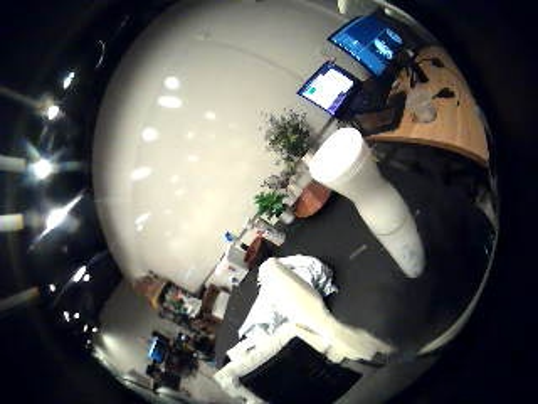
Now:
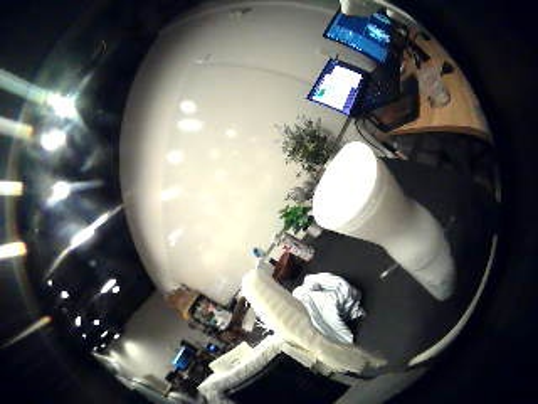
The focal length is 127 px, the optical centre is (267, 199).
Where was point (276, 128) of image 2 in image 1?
[262, 116]
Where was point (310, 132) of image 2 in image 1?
[294, 124]
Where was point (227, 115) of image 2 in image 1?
[214, 96]
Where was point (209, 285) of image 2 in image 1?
[177, 271]
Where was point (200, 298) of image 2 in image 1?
[169, 286]
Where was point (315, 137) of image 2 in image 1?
[297, 129]
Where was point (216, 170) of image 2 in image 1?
[193, 151]
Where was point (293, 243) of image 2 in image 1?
[266, 228]
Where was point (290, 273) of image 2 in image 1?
[261, 257]
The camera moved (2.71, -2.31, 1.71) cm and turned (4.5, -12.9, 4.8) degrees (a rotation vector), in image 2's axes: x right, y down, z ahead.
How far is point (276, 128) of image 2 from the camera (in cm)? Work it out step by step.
Match in image 1: (262, 116)
Lens distortion: too large to triangulate
Depth by eye ≈ 71.8 cm
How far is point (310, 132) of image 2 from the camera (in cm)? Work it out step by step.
Match in image 1: (294, 124)
Lens distortion: too large to triangulate
Depth by eye ≈ 55.8 cm
